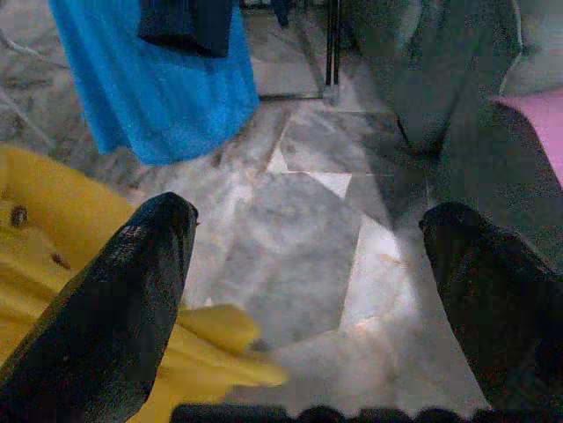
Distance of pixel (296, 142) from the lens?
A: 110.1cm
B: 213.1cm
A: 110.1cm
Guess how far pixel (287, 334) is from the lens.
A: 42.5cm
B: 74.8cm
B: 74.8cm
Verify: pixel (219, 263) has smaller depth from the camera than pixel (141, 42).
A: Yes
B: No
B: No
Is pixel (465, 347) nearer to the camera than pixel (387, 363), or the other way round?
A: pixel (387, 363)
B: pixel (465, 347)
B: pixel (465, 347)
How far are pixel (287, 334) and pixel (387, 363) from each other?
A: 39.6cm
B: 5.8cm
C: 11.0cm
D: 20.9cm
D: 20.9cm
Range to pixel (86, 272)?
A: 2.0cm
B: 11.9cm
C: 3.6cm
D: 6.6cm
D: 6.6cm
